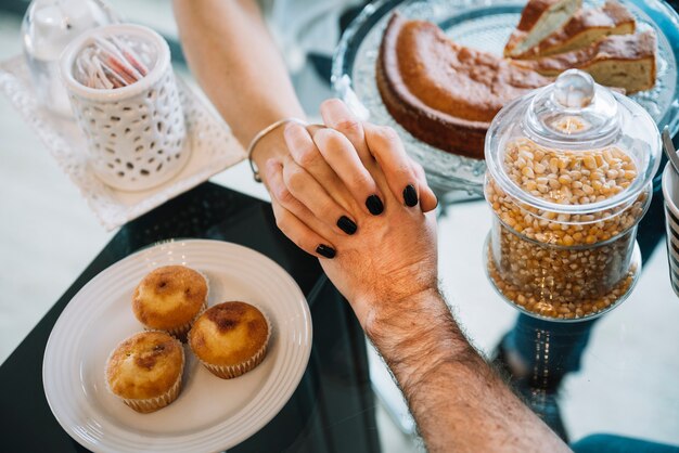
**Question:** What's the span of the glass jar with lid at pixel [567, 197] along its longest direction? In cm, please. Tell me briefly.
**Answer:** It's about 17.5 centimetres long.

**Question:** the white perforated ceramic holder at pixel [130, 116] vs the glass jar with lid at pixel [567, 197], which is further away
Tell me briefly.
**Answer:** the white perforated ceramic holder

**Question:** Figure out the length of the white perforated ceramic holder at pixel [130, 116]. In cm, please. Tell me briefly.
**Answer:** That's around 14.0 centimetres.

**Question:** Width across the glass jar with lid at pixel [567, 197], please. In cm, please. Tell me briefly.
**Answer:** Best guess: 11.5 centimetres.

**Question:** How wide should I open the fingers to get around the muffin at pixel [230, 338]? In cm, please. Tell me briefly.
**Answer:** Maybe 6.0 centimetres.

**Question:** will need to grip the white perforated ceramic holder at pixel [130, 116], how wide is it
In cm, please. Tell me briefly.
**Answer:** roughly 8.3 centimetres

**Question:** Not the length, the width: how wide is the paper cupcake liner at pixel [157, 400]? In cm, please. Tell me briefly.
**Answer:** It measures about 5.6 centimetres.

